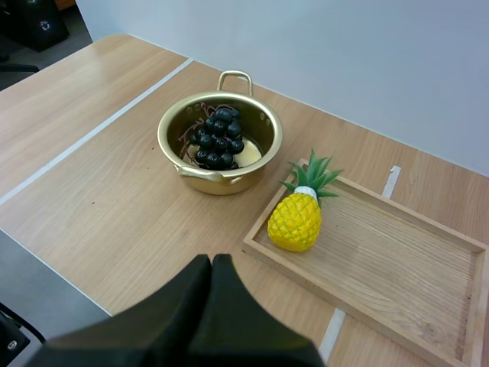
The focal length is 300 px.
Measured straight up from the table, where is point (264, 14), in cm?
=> 13.3
